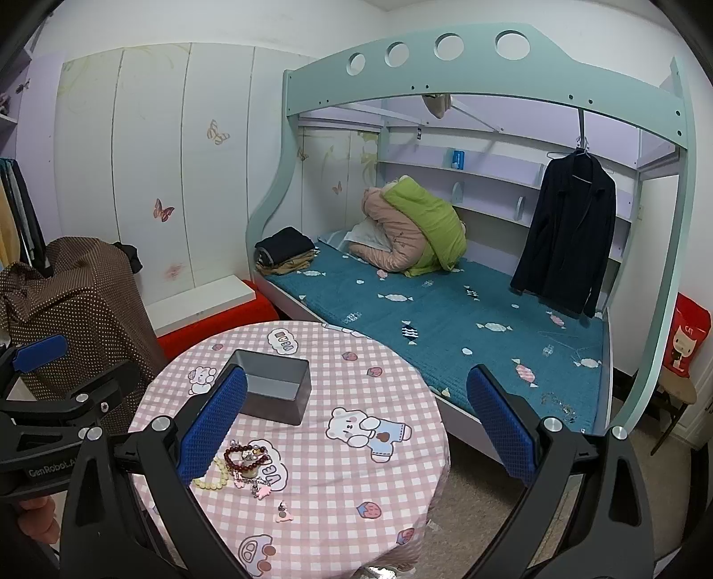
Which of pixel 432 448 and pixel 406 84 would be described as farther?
pixel 406 84

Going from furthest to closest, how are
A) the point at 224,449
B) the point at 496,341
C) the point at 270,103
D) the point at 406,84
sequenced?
the point at 270,103 > the point at 496,341 > the point at 406,84 > the point at 224,449

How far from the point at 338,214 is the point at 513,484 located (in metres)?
2.034

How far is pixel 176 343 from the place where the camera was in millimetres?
1109

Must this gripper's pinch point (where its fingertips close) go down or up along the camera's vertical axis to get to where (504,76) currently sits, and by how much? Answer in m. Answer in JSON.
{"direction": "up", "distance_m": 0.681}

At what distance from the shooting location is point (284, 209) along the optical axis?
1.682 meters

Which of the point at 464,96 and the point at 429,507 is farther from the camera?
the point at 464,96

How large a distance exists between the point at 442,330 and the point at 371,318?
30.6cm

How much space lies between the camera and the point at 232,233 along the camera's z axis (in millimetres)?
1496

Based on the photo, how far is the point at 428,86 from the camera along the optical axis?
75.2 centimetres

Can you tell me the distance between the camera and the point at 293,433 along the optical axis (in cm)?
38.7

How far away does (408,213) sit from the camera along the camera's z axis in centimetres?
151.8

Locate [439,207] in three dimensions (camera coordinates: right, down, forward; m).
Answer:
(0.502, -0.494, 1.548)

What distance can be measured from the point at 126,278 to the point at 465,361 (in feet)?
4.335

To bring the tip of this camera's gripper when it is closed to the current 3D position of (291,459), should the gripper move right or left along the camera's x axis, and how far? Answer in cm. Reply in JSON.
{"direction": "left", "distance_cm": 9.6}

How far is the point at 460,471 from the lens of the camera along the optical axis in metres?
0.958

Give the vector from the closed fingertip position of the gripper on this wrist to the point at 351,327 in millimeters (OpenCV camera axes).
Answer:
(-18, 117, 983)

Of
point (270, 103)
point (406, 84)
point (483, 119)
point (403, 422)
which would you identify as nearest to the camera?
point (403, 422)

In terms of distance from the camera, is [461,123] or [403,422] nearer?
[403,422]

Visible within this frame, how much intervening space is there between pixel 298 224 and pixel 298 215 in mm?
65

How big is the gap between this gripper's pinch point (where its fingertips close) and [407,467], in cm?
31.4

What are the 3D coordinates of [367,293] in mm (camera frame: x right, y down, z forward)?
(60, 18, 1382)

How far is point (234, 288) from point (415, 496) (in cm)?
139.0

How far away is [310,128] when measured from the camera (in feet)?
5.137

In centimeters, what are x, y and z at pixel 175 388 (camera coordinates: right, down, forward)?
(-35.6, 19.4, 43.3)

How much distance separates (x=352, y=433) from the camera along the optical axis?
1.294 ft

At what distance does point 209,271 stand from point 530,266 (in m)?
1.850
